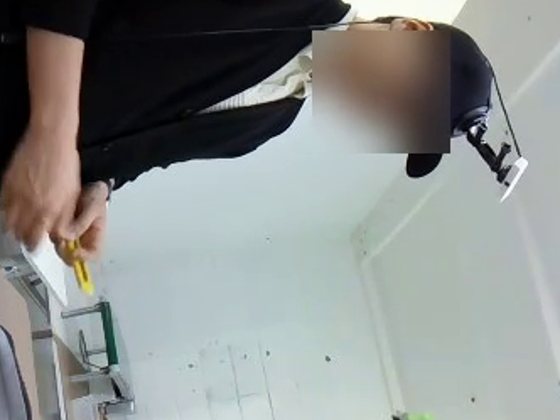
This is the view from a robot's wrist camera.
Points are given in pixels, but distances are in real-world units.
How far from the point at (511, 70) is the point at (549, 395)? 1.5 meters
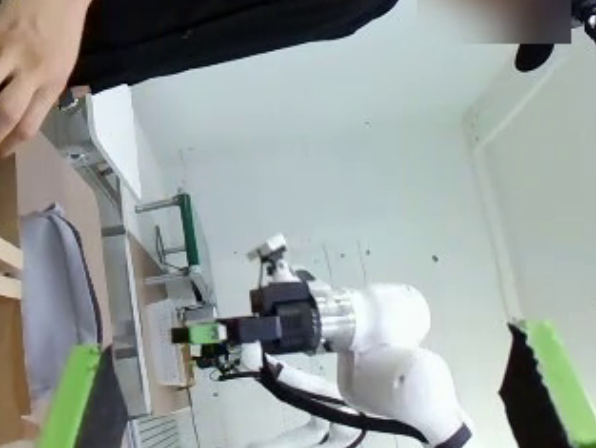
How far from the point at (577, 410) is the point at (408, 224)? 4.0 meters
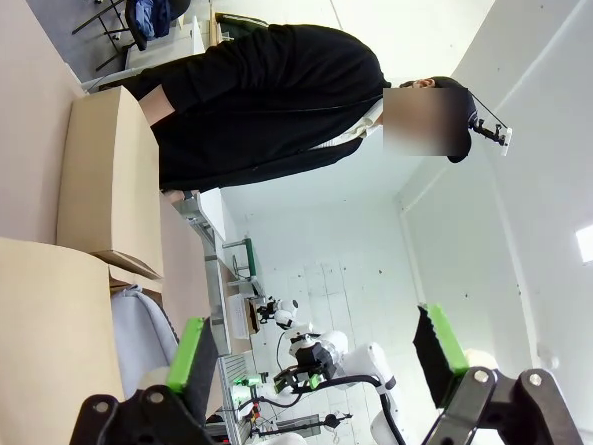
How far from the point at (579, 325) is the point at (478, 216)? 1.3 meters
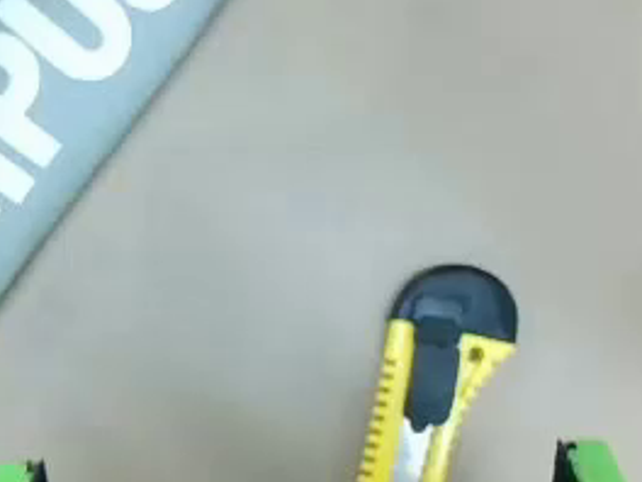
How far from the point at (15, 432) is the point at (577, 3)? 0.2 meters
